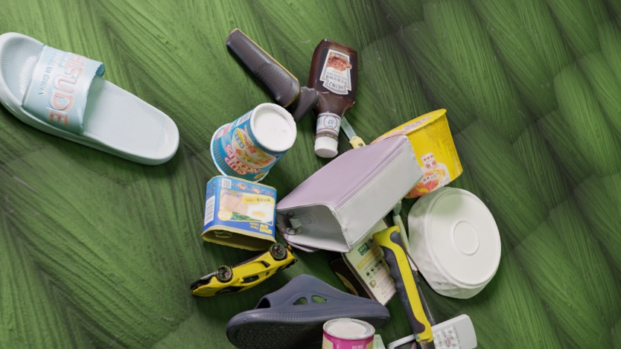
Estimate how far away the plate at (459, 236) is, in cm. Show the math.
Edge pixels: (453, 187), (453, 298)
Real size across the view ≈ 19.7 cm
Apparent size = 298 - 187 = 111 px
Focal length ≈ 680 px
Depth = focal length * real size / apparent size = 680 * 19.7 / 111 = 120.7 cm
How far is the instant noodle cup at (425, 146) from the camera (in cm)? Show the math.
Edge pixels: (373, 143), (445, 109)
Real size across the view ≈ 13.4 cm
Apparent size = sqrt((445 - 373)^2 + (143 - 109)^2) = 80 px
Depth = focal length * real size / apparent size = 680 * 13.4 / 80 = 113.9 cm
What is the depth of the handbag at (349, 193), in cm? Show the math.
Edge pixels: (289, 243), (411, 146)
Real size across the view ≈ 23.5 cm
Apparent size = sqrt((411 - 289)^2 + (243 - 146)^2) = 156 px
Depth = focal length * real size / apparent size = 680 * 23.5 / 156 = 102.4 cm
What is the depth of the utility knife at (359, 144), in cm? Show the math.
Edge pixels: (341, 118), (400, 205)
Real size across the view ≈ 17.6 cm
Apparent size = sqrt((400 - 341)^2 + (205 - 118)^2) = 105 px
Depth = focal length * real size / apparent size = 680 * 17.6 / 105 = 114.0 cm
